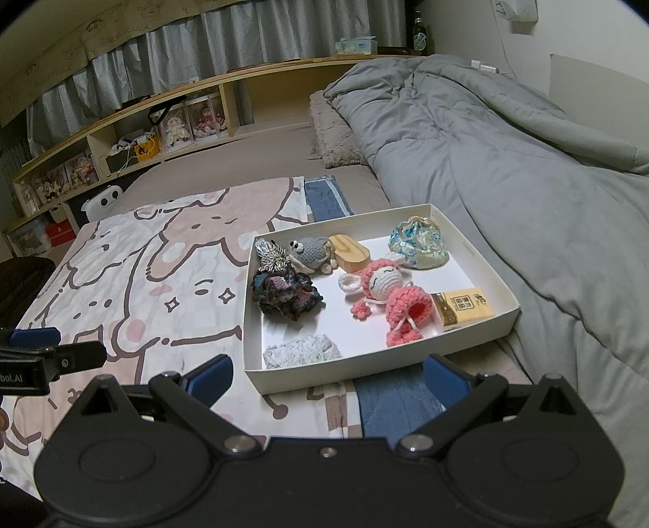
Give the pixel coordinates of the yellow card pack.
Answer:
[467,307]

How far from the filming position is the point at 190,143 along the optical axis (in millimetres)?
1160

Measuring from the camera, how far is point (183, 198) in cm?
73.6

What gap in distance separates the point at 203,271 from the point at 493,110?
2.631 ft

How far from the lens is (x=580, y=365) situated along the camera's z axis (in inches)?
8.45

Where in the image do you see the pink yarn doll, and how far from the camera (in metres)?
[390,293], 0.366 metres

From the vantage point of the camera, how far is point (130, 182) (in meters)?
1.163

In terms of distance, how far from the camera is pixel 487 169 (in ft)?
1.397

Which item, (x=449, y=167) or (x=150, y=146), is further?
(x=150, y=146)

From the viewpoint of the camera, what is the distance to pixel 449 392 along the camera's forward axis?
0.101 m

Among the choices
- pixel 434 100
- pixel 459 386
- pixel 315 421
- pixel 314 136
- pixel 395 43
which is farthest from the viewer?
pixel 395 43

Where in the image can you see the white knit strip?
[302, 349]

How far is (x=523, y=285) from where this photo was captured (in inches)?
12.26

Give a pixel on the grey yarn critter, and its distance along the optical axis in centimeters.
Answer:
(310, 252), 43.4 centimeters

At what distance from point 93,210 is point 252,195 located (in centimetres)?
90.3

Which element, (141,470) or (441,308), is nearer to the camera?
(141,470)

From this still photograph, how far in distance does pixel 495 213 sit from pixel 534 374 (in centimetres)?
22.7

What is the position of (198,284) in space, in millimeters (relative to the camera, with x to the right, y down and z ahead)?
(-227, 3, 481)

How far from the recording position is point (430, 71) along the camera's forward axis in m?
0.768

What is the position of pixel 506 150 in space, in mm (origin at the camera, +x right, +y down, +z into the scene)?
(324, -243, 454)

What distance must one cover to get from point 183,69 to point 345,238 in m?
1.393

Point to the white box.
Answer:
(382,244)
